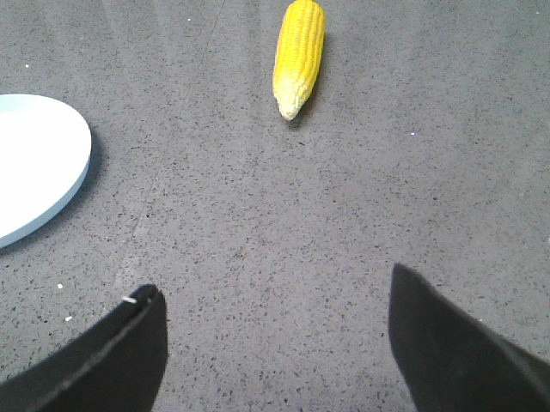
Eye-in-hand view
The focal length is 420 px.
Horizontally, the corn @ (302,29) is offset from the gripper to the right.
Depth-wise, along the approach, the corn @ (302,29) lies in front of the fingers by 37 centimetres.
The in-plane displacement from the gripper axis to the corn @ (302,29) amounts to 3 centimetres to the right and 8 centimetres up.
